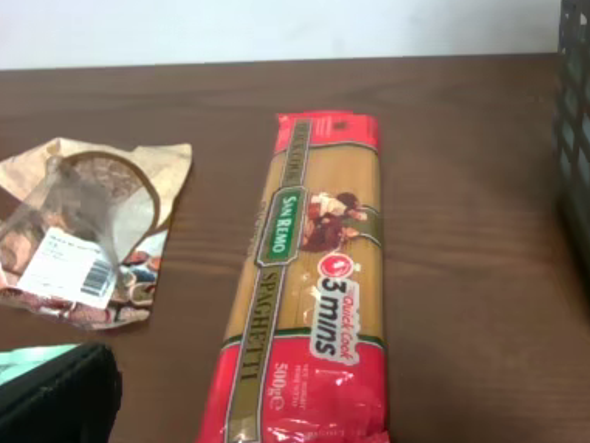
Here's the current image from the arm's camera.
the spaghetti located at column 315, row 309 left/right of gripper ... Left.
the spaghetti located at column 315, row 309 ahead of fingertips along the gripper's axis ... 14.4cm.
